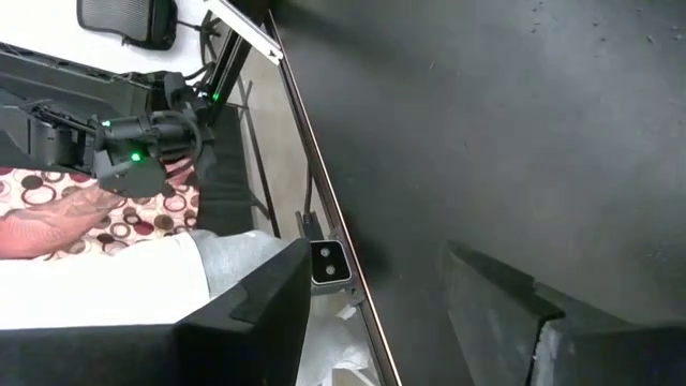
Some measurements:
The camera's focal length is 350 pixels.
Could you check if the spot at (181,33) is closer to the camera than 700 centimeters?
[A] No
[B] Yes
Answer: B
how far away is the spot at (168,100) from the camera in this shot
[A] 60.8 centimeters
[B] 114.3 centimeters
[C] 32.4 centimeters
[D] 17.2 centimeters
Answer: A
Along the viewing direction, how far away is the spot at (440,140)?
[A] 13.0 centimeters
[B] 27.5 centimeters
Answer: B
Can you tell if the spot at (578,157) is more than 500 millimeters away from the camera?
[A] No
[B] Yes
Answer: A
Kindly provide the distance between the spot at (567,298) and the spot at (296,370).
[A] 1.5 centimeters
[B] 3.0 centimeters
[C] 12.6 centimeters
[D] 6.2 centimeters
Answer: D
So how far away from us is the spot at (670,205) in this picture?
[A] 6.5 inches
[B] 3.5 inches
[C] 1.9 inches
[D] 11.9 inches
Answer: A
